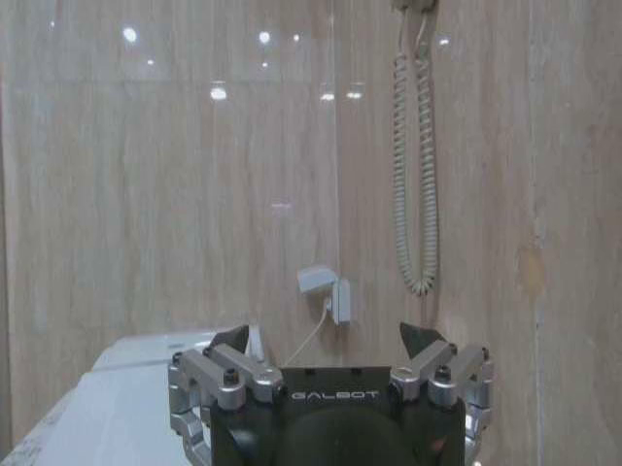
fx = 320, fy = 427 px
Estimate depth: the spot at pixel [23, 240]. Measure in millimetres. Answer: Roughly 987mm
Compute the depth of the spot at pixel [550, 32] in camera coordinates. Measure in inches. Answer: Roughly 10.6in
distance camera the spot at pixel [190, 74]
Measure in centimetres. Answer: Roughly 100.9cm
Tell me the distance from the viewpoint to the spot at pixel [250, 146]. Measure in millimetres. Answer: Roughly 1039mm
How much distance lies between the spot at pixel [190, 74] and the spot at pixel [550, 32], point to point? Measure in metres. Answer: Roughly 0.994m
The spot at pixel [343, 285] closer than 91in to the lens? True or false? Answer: True
